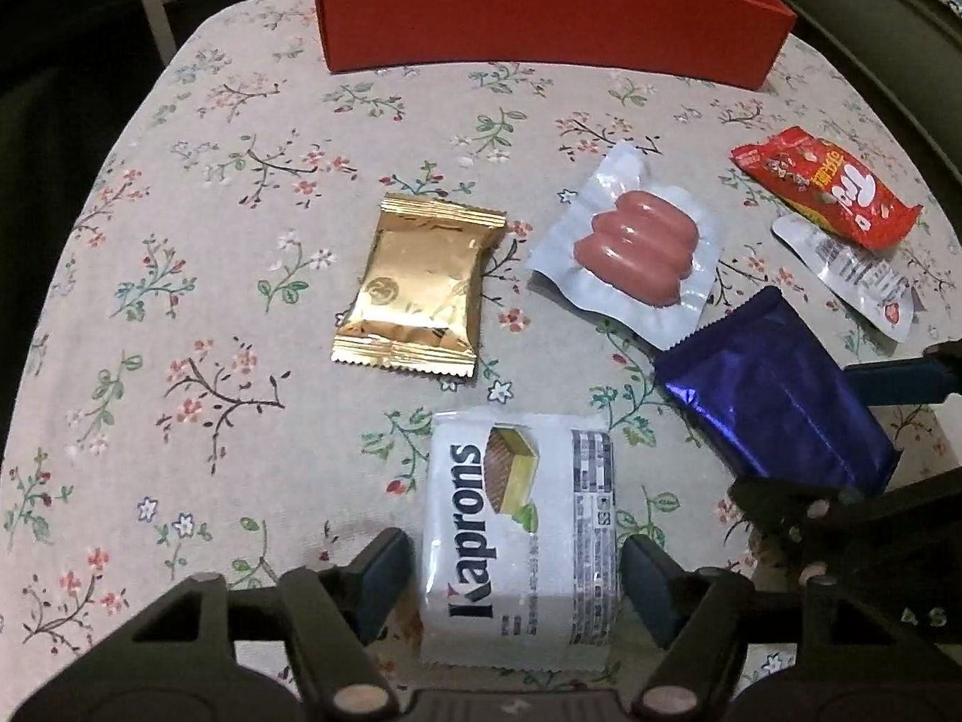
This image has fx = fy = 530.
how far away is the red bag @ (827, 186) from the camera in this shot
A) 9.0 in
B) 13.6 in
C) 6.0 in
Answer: A
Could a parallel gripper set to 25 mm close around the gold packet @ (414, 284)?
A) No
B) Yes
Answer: A
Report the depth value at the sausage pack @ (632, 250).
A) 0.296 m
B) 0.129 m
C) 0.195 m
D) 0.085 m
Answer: C
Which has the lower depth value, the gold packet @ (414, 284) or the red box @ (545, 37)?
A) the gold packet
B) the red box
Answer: A
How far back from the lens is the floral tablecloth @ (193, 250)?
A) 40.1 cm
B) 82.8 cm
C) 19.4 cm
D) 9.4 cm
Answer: C
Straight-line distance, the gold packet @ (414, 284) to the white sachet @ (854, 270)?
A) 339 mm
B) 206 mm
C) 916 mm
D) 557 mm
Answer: B
